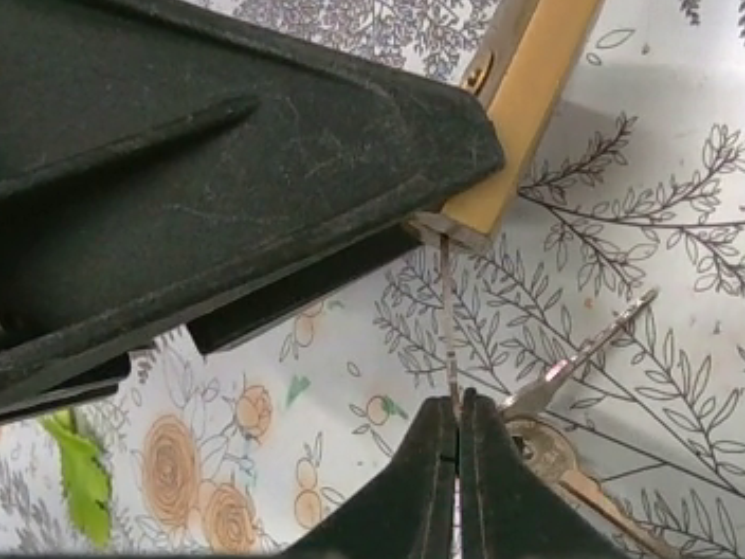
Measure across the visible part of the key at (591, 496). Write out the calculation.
Physical size: about 3.9 cm
Opposite edges: (514, 419), (644, 549)
Size in pixels = sqrt((644 - 514)^2 + (549 - 419)^2) = 184 px
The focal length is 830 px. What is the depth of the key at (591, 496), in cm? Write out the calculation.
Depth = focal length * physical size / size in pixels = 830 * 3.9 / 184 = 17.6 cm
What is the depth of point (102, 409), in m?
0.33
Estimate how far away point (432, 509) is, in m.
0.09
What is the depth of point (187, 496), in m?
0.29
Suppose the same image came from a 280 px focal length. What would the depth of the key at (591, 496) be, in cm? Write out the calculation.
Depth = focal length * physical size / size in pixels = 280 * 3.9 / 184 = 5.9 cm
